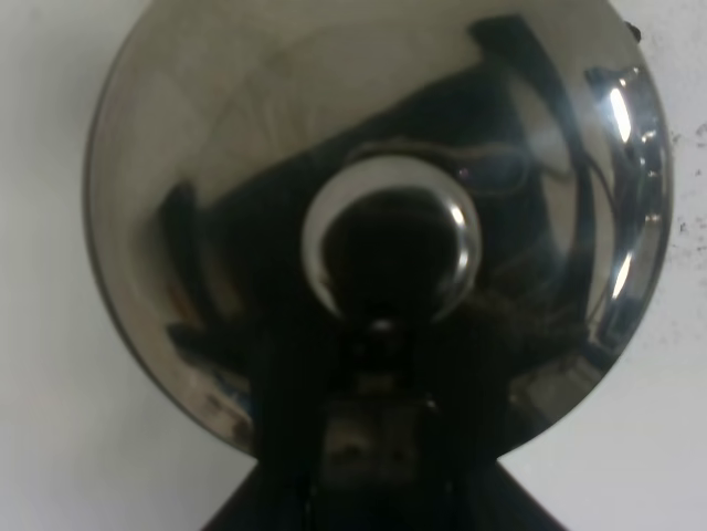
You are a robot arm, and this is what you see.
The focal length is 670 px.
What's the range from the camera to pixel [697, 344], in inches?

8.0 inches.

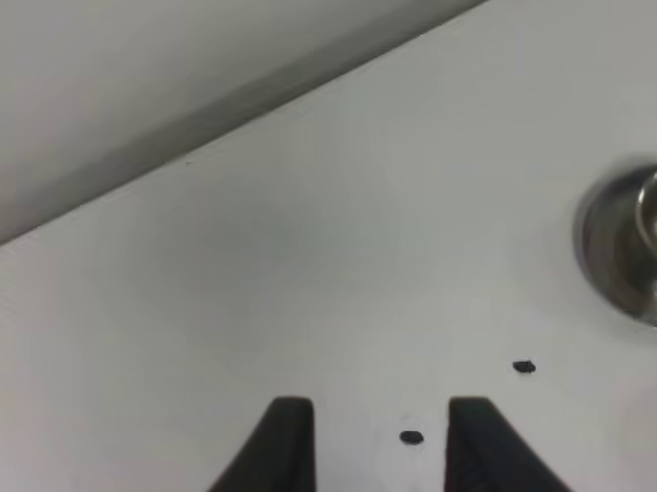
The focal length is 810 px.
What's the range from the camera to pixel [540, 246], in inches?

17.0 inches.

